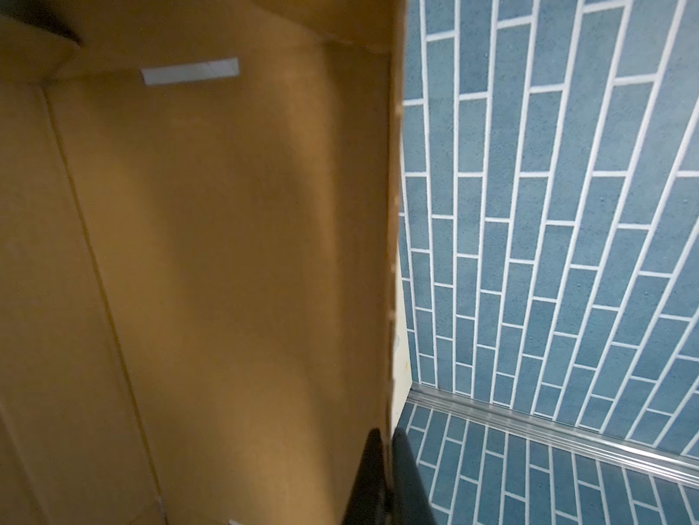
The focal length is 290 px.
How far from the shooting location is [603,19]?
28.2cm

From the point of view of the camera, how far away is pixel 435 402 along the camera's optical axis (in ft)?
2.162

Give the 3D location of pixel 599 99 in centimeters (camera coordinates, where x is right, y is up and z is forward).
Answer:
(28.2, 17.2, 30.8)

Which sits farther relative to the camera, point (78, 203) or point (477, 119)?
point (477, 119)

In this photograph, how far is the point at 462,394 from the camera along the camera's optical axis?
649 millimetres

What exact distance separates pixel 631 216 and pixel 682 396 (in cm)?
32.2

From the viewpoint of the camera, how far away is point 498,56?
33.9 cm

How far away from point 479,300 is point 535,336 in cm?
11.5

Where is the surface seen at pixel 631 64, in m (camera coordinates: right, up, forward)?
(0.295, 0.194, 0.284)

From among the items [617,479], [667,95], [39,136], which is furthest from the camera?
[617,479]

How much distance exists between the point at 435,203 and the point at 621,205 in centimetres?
24.0

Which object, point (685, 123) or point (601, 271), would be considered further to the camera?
point (601, 271)

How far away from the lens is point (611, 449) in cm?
50.2

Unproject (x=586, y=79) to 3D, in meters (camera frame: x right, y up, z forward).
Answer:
(0.264, 0.191, 0.308)

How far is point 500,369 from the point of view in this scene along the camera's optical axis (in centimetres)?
56.0

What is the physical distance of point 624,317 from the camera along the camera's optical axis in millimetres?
397

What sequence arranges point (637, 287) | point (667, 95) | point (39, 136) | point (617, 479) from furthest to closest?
point (617, 479), point (637, 287), point (667, 95), point (39, 136)

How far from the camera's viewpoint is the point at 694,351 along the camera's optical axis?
370 mm

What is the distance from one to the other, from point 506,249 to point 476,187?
104 mm

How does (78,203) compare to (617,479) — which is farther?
(617,479)

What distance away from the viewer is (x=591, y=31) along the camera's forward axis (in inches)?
11.41

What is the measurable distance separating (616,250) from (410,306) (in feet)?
1.134

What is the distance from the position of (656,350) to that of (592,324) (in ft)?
0.312
